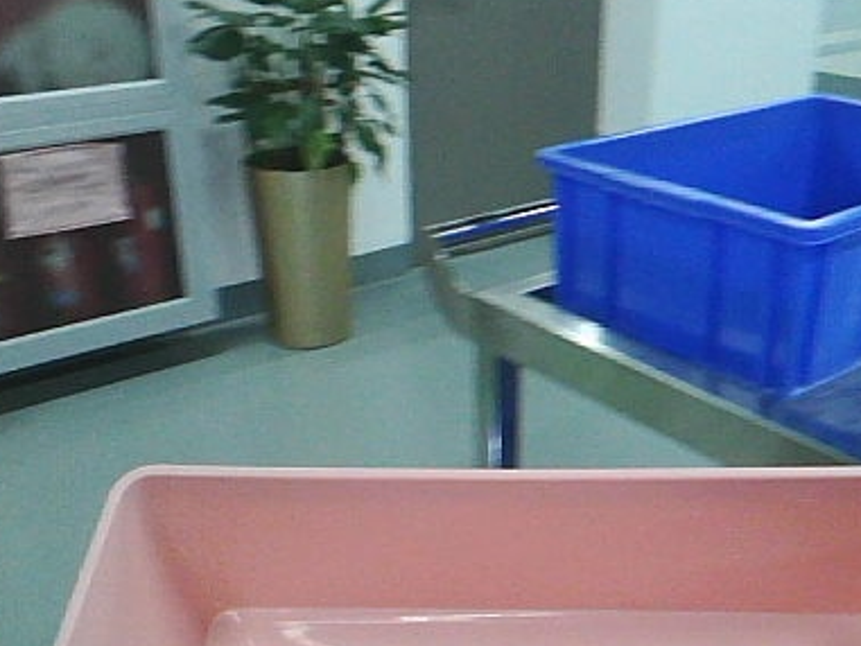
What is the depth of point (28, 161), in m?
2.758
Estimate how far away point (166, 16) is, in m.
2.825
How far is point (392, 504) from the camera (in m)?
0.412
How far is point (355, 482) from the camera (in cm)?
40.3
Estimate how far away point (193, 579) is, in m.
0.448
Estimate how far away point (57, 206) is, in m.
2.853
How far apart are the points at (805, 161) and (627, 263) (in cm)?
42.6
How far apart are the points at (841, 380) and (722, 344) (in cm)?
11.5
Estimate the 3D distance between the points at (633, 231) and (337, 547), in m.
0.715
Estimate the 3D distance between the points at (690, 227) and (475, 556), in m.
0.664
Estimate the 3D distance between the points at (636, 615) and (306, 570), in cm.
13.9
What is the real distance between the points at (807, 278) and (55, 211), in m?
2.456
